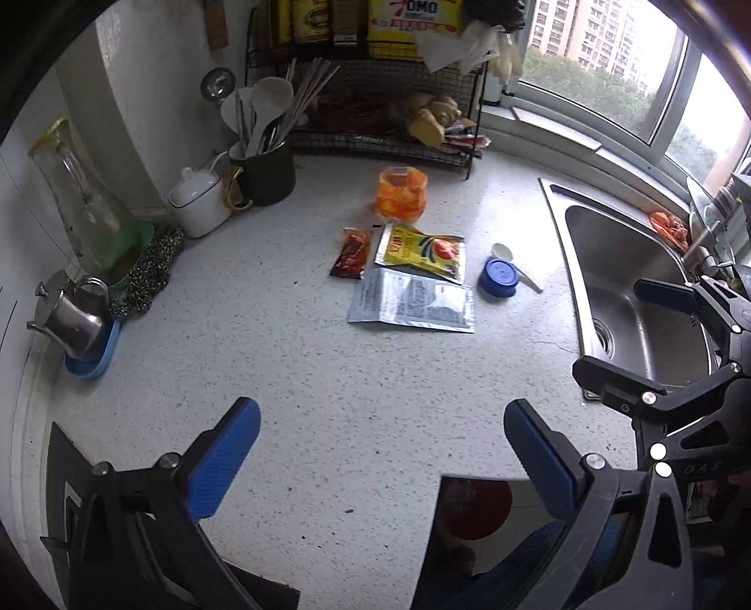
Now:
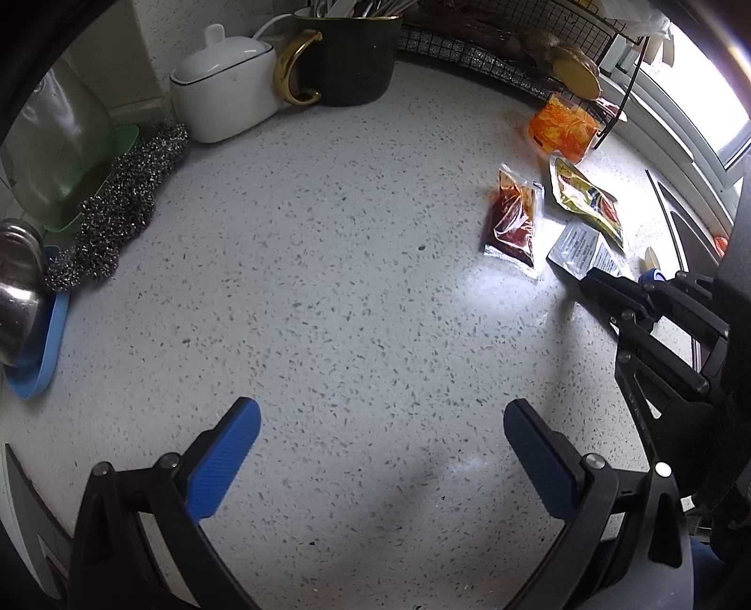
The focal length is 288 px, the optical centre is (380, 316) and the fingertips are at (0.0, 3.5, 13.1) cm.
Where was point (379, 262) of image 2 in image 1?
[274, 293]
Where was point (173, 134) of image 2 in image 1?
[175, 235]
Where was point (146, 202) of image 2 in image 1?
[166, 272]
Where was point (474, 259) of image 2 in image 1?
[323, 283]
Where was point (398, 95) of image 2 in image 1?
[302, 188]
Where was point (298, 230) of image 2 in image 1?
[239, 282]
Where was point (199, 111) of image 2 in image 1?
[187, 220]
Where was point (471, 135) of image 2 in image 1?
[342, 207]
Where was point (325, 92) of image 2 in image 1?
[255, 199]
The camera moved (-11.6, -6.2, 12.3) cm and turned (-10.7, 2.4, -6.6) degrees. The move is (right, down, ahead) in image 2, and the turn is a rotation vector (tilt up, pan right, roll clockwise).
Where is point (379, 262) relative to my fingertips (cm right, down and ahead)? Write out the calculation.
In image 1: (274, 293)
Lens distortion: too large to triangulate
Depth ≈ 14.6 cm
Right of the camera = (x - centre x) · depth / focal length = (379 - 380) · 14.6 / 288 = -0.1 cm
Down from the camera = (y - centre y) · depth / focal length = (262 - 316) · 14.6 / 288 = -2.7 cm
Offset = (right, down, depth) - fingertips = (-0.1, -2.7, 14.6) - (0.0, 3.5, 13.1) = (-0.1, -6.2, 1.5) cm
If I closed now, would that point be between the fingertips? no
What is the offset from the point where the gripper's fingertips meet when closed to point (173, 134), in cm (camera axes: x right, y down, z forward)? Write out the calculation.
In image 1: (175, 235)
Lens distortion: too large to triangulate
Depth ≈ 12.2 cm
Right of the camera ≈ -13.5 cm
Down from the camera ≈ -11.9 cm
Offset = (right, down, depth) - fingertips = (-13.5, -11.9, 12.2) - (0.0, 3.5, 13.1) = (-13.5, -15.4, -0.9) cm
If I closed now, would that point be between the fingertips? no
